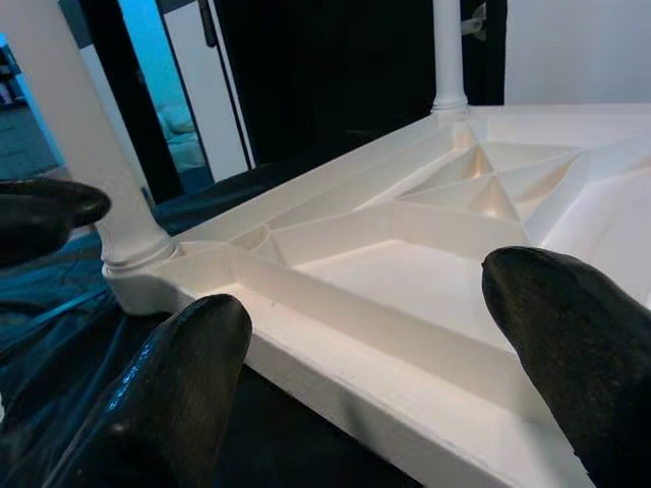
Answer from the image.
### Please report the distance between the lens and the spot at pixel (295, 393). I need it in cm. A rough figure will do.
19 centimetres

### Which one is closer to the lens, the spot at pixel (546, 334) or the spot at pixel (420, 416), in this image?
the spot at pixel (546, 334)

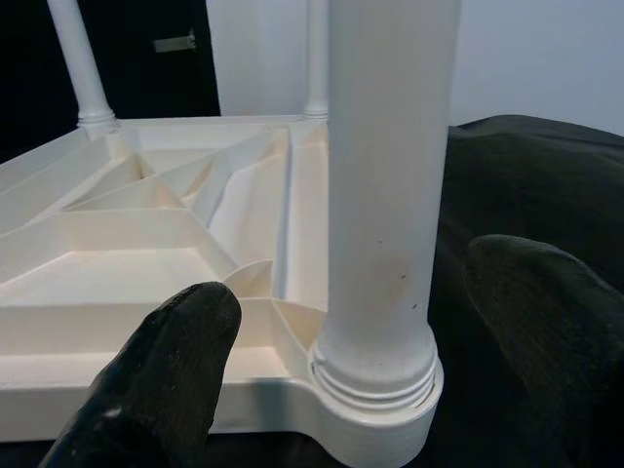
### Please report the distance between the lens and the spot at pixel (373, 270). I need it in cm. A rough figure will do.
12 centimetres

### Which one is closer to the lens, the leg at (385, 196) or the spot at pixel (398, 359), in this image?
the leg at (385, 196)

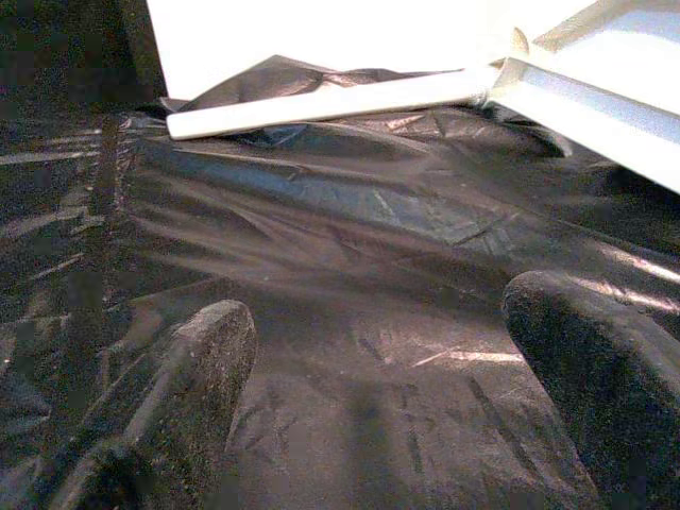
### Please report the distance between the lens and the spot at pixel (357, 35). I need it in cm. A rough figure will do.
59 centimetres

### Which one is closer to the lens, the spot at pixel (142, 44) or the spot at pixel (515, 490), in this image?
the spot at pixel (515, 490)

